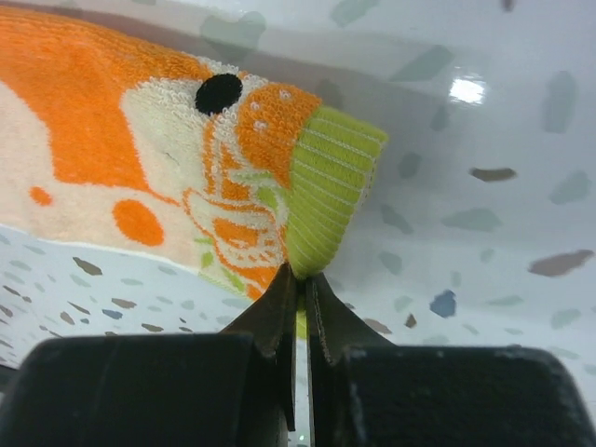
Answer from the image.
Need the closer of pixel (x=331, y=240) and pixel (x=174, y=325) to the camera.
Answer: Pixel (x=331, y=240).
In the actual world, the green hem at pixel (x=328, y=191) is how far from pixel (x=581, y=178)?
Answer: Approx. 85 mm.
So how far away from us is the green hem at pixel (x=328, y=191) in this picture?
Answer: Approx. 112 mm.
I'm wondering how far pixel (x=174, y=325) is from pixel (x=279, y=64).
Answer: Approx. 211 mm.
distance pixel (x=331, y=240) and pixel (x=184, y=71)
Answer: Approx. 73 mm.
